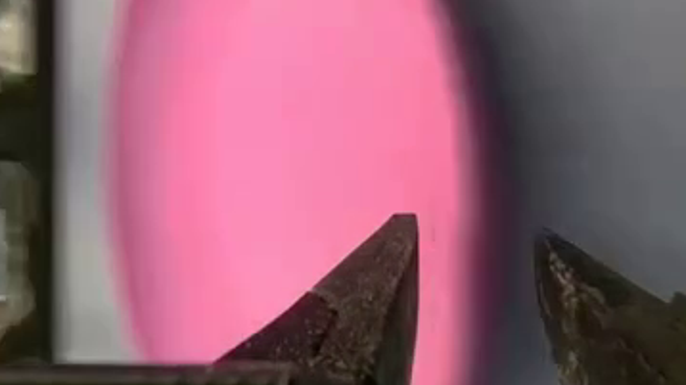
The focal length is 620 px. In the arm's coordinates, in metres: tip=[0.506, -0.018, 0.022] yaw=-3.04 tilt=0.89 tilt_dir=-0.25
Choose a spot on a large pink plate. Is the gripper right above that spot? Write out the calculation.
Large pink plate: pixel (296, 135)
Spot straight below the gripper: (565, 213)
Gap right in the image ≈ -0.091 m
Gap up in the image ≈ 0.010 m
Image right, in the arm's axes = (cos(yaw), sin(yaw)) = (cos(-3.04), sin(-3.04)) = (-0.995, -0.101)
Image up, in the arm's axes = (-sin(yaw), cos(yaw)) = (0.101, -0.995)
Move = gap right × image right + gap up × image up = -0.091 × (-0.995, -0.101) + 0.010 × (0.101, -0.995) = (0.092, -0.001) m
Goal = tip + move = (0.506, -0.018) + (0.092, -0.001) = (0.598, -0.019) m
Distance to move = √(0.092² + (-0.001)²) = 0.092 m
Lined up (within 0.02 m)? 0.092 ≥ 0.02, so no
